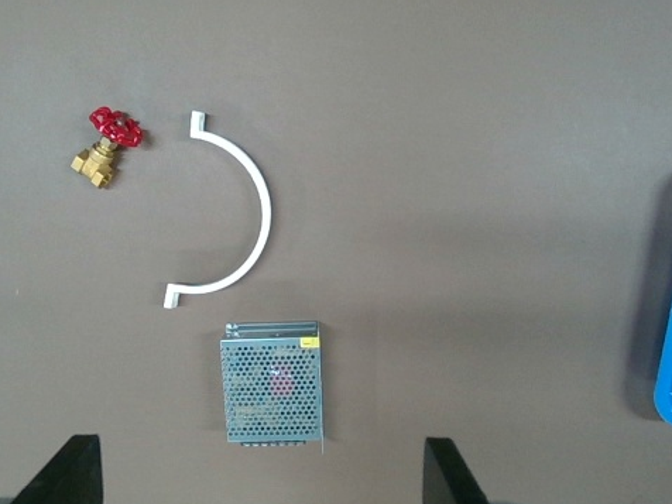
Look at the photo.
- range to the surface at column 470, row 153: 22 in
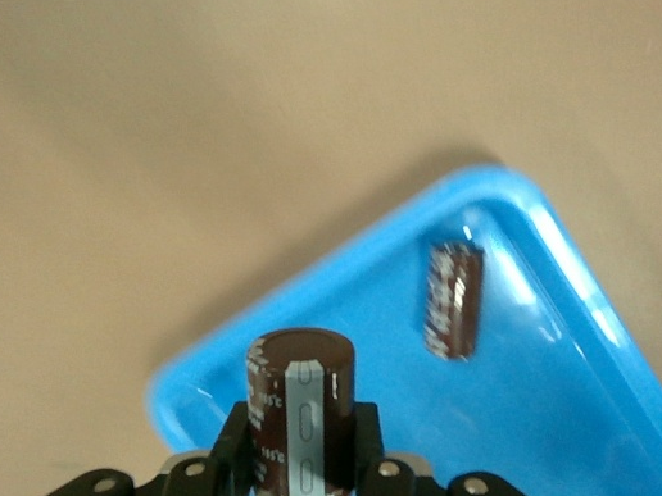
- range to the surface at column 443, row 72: 10 in
